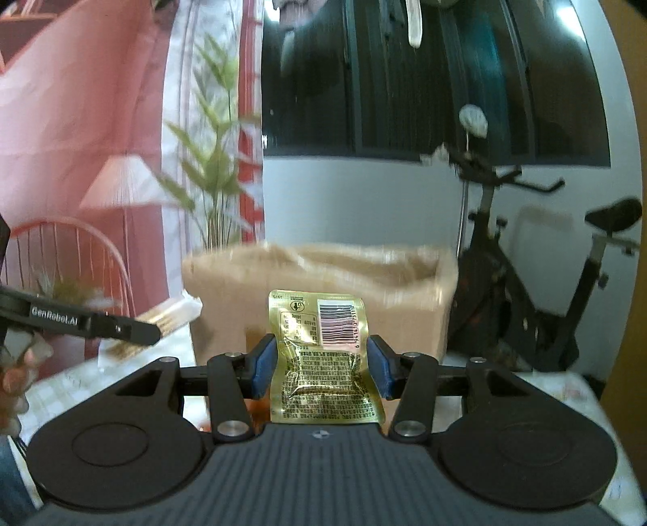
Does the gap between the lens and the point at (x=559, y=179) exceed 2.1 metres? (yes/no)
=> No
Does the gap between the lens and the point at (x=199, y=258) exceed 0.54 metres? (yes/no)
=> No
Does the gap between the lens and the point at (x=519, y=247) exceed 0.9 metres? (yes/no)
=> Yes
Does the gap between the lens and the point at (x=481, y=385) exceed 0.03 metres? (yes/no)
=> Yes
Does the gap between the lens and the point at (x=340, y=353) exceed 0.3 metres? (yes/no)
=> No
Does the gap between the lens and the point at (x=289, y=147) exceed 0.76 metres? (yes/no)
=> Yes
